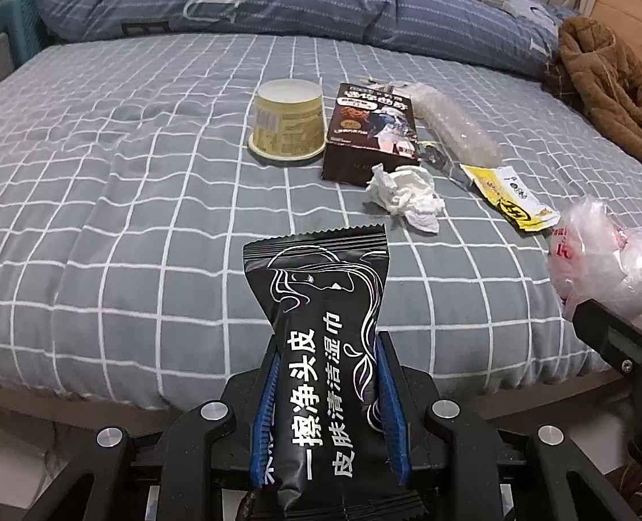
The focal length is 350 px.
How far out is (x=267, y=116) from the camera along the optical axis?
318 millimetres

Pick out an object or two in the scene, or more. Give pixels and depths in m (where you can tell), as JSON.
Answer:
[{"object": "brown box", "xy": [368, 133], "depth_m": 0.320}, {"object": "clear wrapper", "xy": [451, 122]}, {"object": "brown jacket", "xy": [622, 99]}, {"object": "blue duvet", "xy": [274, 8], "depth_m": 0.699}, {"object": "black wet-wipe packet", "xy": [322, 344], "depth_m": 0.099}, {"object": "crumpled tissue", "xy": [405, 193], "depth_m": 0.285}]

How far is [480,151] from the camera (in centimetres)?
37.4

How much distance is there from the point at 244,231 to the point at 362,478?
219 mm

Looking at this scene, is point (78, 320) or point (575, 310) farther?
point (78, 320)

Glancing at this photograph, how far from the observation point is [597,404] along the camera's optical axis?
70.2 centimetres

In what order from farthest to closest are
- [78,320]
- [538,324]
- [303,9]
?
1. [303,9]
2. [538,324]
3. [78,320]

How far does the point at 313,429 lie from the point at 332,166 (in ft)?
0.908

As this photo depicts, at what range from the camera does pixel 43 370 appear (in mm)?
201

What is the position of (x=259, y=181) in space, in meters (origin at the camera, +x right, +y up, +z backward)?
(-0.059, 0.075, -0.327)

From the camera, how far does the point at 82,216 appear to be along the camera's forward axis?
10.23 inches

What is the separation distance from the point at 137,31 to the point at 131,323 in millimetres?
933

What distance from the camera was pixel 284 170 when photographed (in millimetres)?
342

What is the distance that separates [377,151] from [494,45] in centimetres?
83.6

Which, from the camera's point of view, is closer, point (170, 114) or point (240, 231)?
point (240, 231)

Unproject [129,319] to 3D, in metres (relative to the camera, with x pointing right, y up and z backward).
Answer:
(-0.132, -0.041, -0.215)

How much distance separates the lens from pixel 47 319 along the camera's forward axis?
205 mm

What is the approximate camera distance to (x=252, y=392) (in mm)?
85
